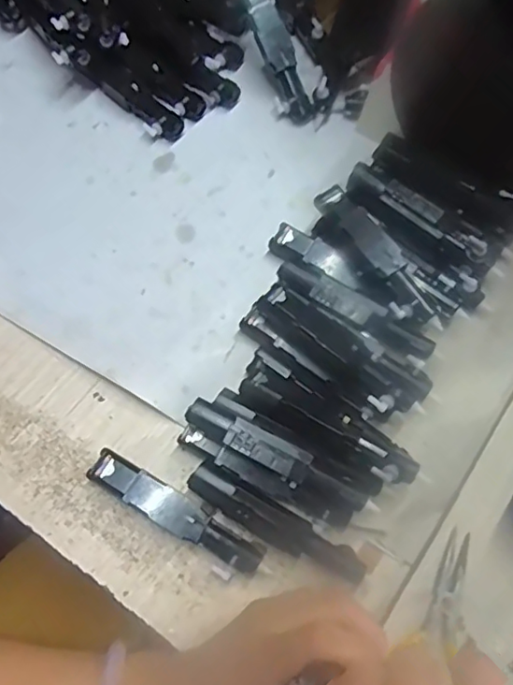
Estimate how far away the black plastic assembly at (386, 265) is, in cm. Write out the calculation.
Edges: (315, 197), (448, 321)
True size ≈ 13.1 cm
Apparent size = √((448 − 315)² + (321 − 197)²) = 182 px
Focal length ≈ 570 px
Depth = focal length × true size / apparent size = 570 × 13.1 / 182 = 41.0 cm
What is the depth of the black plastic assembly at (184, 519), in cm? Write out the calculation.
Edges: (96, 460), (258, 568)
True size ≈ 12.4 cm
Apparent size = √((258 − 96)² + (568 − 460)²) = 195 px
Depth = focal length × true size / apparent size = 570 × 12.4 / 195 = 36.2 cm
